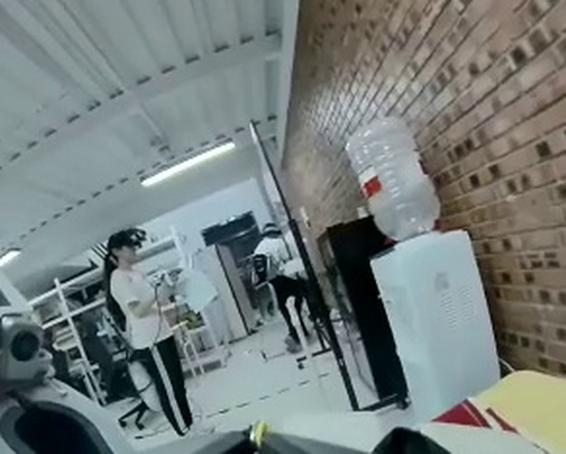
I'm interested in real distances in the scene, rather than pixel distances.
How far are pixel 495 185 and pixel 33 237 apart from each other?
209.53 inches

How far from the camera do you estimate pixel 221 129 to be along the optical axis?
3.791m

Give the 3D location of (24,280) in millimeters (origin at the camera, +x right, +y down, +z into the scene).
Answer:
(-4356, 705, 3821)

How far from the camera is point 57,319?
3.364 meters

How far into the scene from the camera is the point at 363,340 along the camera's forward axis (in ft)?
4.918

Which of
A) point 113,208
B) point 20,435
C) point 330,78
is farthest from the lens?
point 113,208

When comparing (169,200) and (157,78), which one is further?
(169,200)

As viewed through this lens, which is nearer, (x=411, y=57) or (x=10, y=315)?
(x=10, y=315)

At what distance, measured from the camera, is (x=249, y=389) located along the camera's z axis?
7.690 ft

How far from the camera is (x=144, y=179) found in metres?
3.260

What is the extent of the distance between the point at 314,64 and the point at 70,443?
223.8 centimetres

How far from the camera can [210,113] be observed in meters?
3.352

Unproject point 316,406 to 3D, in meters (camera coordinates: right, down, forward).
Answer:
(0.243, 1.157, 1.674)

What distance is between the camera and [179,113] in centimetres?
308.1

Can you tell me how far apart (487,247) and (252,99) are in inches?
122.16

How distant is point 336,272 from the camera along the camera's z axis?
1.637 m

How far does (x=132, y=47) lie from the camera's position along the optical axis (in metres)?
2.019

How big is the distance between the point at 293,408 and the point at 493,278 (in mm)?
1493

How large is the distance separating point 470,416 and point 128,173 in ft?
14.147

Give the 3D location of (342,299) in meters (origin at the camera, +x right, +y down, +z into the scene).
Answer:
(0.355, 0.420, 1.678)

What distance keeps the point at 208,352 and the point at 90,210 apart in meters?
2.758

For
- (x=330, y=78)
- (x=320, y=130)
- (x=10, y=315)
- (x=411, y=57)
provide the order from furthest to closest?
(x=320, y=130)
(x=330, y=78)
(x=411, y=57)
(x=10, y=315)

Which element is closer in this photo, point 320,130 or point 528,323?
point 528,323
